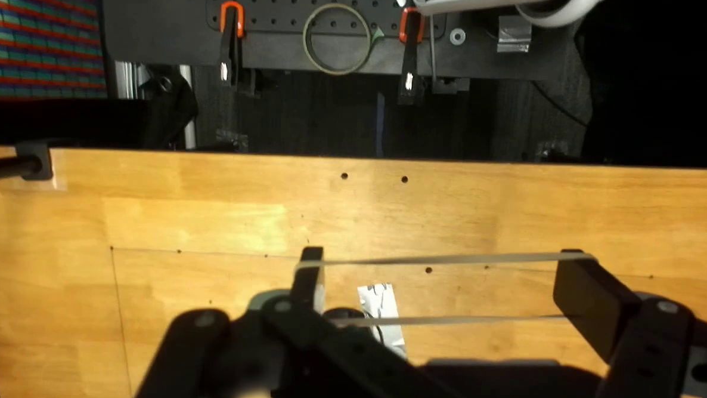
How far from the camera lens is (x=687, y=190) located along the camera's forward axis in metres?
0.544

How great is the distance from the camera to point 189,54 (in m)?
0.629

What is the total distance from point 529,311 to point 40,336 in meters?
0.745

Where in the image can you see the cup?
(343, 312)

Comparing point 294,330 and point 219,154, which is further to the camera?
point 219,154

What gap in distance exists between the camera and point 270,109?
5.256ft

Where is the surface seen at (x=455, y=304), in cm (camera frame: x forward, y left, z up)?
(60.6, -14.2, -14.6)

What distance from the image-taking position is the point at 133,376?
2.275 ft

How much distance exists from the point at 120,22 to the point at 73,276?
381 millimetres

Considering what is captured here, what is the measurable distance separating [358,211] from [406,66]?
20.0 cm

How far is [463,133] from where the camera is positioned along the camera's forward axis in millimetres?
1540

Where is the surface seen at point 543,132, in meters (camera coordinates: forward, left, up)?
(1.508, -0.657, 0.229)

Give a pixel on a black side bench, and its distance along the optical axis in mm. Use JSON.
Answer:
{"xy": [273, 46], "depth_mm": 610}

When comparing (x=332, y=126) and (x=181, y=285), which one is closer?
(x=181, y=285)

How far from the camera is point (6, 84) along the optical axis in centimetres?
108.6

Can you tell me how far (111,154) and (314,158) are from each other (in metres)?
0.287

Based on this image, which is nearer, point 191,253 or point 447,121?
point 191,253

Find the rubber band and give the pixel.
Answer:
[452,259]

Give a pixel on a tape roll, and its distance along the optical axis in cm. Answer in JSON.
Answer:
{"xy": [337, 72], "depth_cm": 59.8}

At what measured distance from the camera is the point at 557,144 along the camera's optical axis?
1512 millimetres

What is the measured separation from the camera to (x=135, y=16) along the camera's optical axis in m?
0.624
